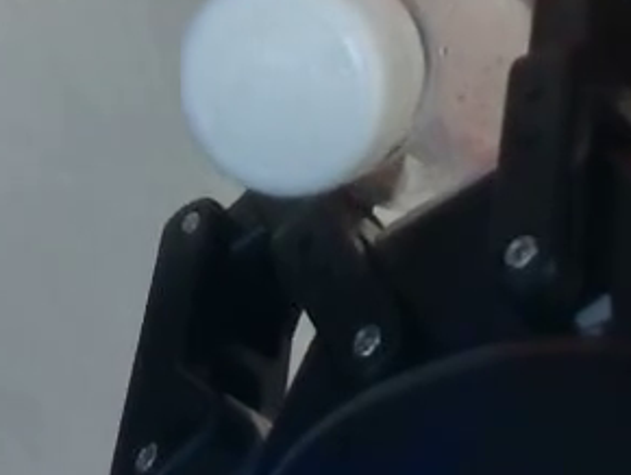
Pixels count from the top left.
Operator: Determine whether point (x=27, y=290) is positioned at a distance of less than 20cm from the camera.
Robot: no
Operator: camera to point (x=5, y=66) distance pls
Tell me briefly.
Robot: The camera is separated from point (x=5, y=66) by 47.6cm.
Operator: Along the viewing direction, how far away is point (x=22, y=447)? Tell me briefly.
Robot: The camera's distance to point (x=22, y=447) comes out to 56.9cm.
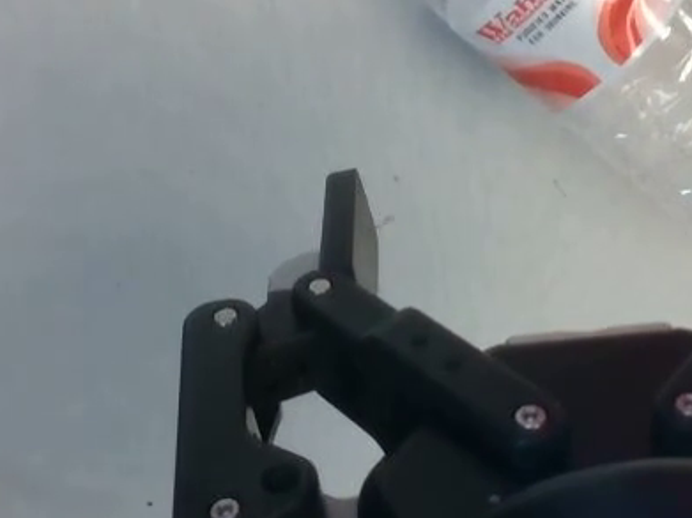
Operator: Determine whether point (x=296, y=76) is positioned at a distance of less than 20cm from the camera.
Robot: no
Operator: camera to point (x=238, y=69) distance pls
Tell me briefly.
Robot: The camera is separated from point (x=238, y=69) by 41.9cm.
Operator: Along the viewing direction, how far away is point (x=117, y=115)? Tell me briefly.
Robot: The camera's distance to point (x=117, y=115) comes out to 43.4cm.
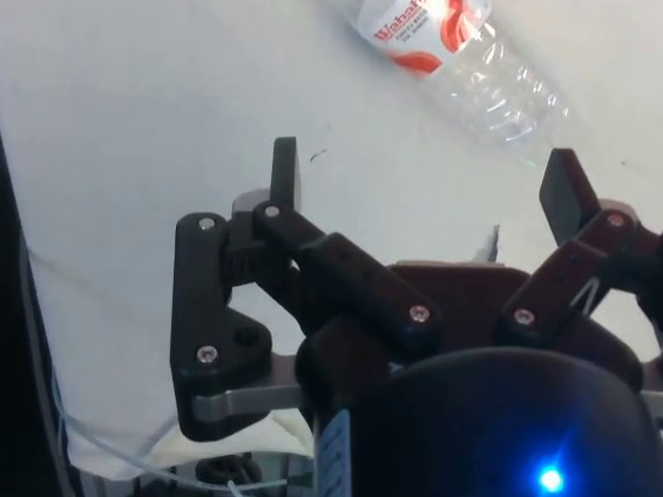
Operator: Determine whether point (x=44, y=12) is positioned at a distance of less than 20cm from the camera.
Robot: no
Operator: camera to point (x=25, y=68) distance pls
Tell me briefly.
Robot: The camera is separated from point (x=25, y=68) by 49.0cm.
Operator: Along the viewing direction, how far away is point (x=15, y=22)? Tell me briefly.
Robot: The camera's distance to point (x=15, y=22) comes out to 47.1cm.
